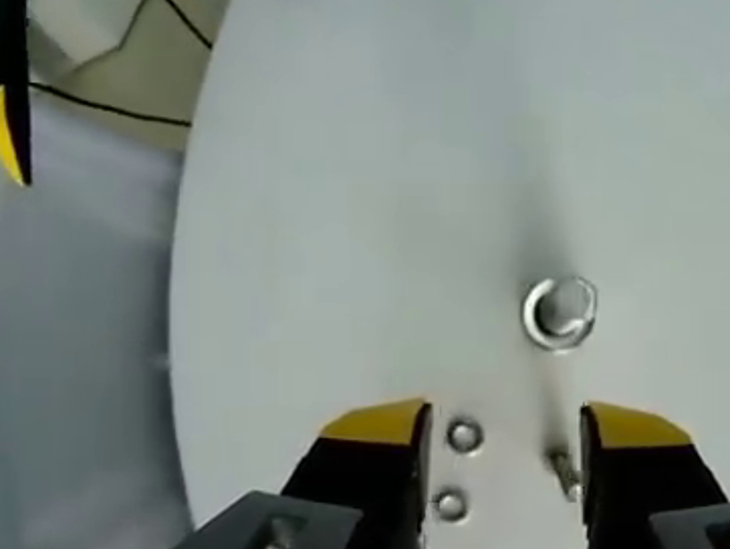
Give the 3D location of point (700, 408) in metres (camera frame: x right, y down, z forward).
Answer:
(0.169, 0.080, 0.168)

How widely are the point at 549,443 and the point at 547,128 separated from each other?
7.06 inches

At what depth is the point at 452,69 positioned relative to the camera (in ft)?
0.825

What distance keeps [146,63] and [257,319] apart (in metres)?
1.714

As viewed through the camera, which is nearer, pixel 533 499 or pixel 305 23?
pixel 533 499

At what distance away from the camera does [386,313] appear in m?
0.233

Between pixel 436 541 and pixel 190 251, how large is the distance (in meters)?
0.237

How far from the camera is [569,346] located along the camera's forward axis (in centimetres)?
19.8

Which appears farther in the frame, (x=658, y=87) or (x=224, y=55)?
(x=224, y=55)

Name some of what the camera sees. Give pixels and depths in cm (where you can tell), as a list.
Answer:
- large silver upright bolt (563, 313): 14.3 cm
- small silver upright bolt (567, 477)
- small silver ring washers (466, 434)

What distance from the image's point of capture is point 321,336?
9.53 inches

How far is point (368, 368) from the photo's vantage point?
23.0 cm

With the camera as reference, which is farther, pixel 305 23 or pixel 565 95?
pixel 305 23

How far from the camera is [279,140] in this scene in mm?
280

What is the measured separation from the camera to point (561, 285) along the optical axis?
14.5cm

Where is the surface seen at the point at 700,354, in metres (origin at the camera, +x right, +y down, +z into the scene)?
(0.172, 0.049, 0.173)

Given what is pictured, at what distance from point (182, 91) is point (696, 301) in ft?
5.103

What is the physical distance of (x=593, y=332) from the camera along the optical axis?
0.196m
